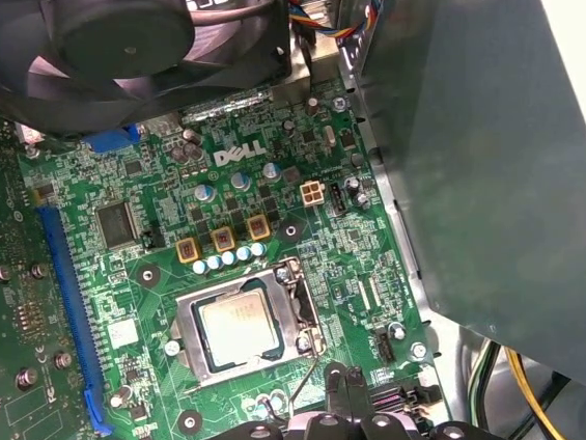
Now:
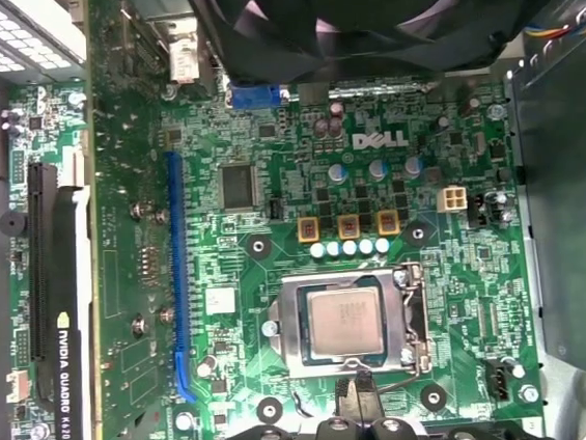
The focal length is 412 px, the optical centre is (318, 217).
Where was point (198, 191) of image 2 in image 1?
[81, 237]
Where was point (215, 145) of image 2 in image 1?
[87, 191]
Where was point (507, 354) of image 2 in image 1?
[393, 320]
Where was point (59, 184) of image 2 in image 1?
out of view
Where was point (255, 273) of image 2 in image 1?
[150, 300]
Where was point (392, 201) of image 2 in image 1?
[262, 206]
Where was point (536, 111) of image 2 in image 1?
[371, 97]
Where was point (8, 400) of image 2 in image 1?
out of view
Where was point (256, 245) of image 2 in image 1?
[146, 274]
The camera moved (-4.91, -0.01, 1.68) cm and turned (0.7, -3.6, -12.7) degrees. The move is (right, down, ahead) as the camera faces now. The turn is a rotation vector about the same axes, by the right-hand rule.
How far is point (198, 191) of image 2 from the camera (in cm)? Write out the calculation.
Same point in image 1: (81, 237)
Lens distortion: small
Corrected for the turn = (81, 237) rotated by (-0.7, 3.6, 12.7) degrees = (115, 193)
Parallax in x = 115 - 198 = -83 px
Pixels from centre = 115 - 318 = -203 px
Depth = (focal length * move right - pixels from centre * move ahead) / parallax = (412 * (-4.91) - (-203) * 1.68) / (-83) = (-2022.92 - (-341.04)) / (-83) = -1681.88 / (-83) = 20.3 cm
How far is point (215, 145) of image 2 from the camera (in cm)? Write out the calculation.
Same point in image 1: (87, 191)
Lens distortion: small
Corrected for the turn = (87, 191) rotated by (-0.7, 3.6, 12.7) degrees = (130, 151)
Parallax in x = 130 - 215 = -85 px
Pixels from centre = 130 - 318 = -188 px
Depth = (focal length * move right - pixels from centre * move ahead) / parallax = (412 * (-4.91) - (-188) * 1.68) / (-85) = (-2022.92 - (-315.84)) / (-85) = -1707.08 / (-85) = 20.1 cm
